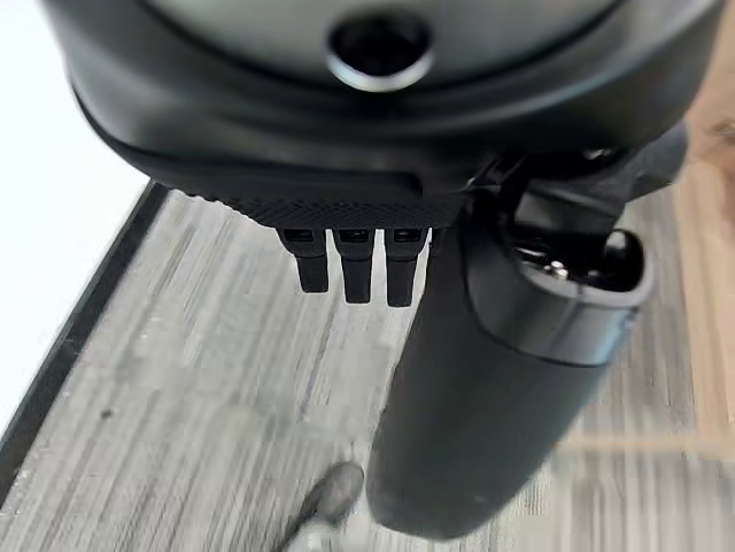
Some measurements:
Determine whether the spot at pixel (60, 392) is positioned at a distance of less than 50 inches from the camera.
yes
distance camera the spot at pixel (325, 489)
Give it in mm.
535 millimetres, roughly.
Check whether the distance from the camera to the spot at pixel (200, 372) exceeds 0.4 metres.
yes
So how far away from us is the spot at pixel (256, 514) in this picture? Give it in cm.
Somewhere near 51.4 centimetres.
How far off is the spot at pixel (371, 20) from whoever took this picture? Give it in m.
It's roughly 0.040 metres from the lens.
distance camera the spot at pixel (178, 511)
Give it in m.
Close to 0.497 metres.
